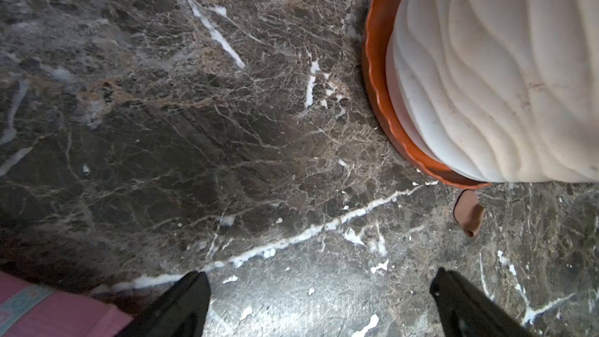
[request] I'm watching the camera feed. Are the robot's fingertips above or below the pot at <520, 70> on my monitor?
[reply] Below
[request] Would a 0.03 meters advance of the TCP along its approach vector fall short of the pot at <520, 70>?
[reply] Yep
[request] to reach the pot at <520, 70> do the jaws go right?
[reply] Yep
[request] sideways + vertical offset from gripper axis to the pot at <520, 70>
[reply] 0.096 meters right and 0.067 meters up
